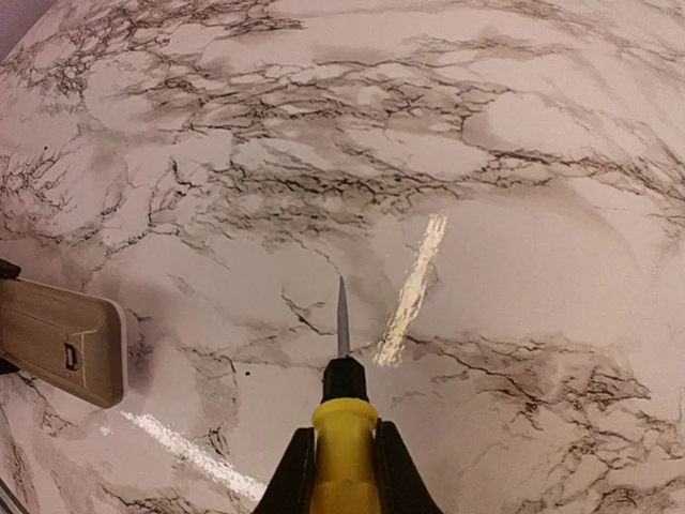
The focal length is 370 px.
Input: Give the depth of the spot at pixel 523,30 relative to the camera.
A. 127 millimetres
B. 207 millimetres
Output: B
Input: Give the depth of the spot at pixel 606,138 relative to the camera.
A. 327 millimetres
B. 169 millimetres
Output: B
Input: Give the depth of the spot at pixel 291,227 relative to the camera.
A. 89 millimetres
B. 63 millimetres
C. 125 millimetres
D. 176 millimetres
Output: D
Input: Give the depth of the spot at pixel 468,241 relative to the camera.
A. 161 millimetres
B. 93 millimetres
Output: A
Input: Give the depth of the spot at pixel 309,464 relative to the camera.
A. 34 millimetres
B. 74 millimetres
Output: B
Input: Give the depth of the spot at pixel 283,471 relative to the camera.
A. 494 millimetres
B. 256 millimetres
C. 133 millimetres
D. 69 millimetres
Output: D
